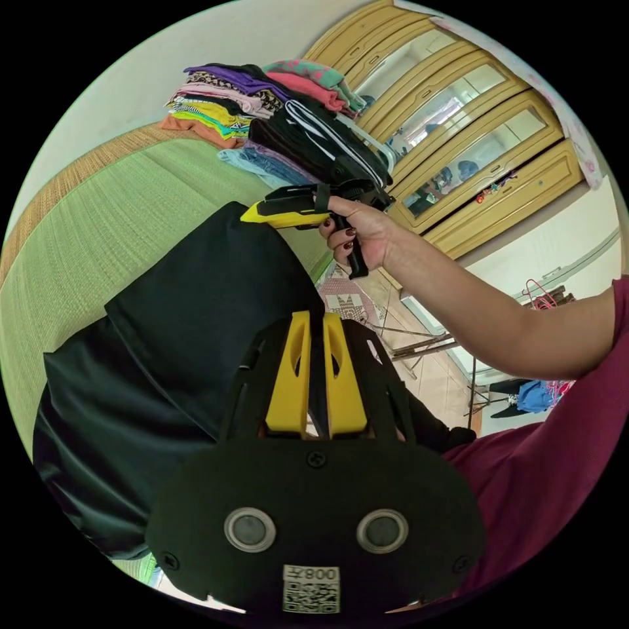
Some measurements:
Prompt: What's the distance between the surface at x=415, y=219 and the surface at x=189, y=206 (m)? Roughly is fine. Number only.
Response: 2.2

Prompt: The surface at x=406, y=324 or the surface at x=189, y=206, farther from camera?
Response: surface at x=406, y=324

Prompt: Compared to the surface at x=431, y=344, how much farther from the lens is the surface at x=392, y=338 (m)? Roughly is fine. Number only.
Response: 0.5

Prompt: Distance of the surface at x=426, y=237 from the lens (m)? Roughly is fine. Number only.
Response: 1.9

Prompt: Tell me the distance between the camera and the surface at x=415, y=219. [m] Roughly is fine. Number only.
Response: 1.8

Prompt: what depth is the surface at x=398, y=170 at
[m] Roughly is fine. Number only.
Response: 1.5

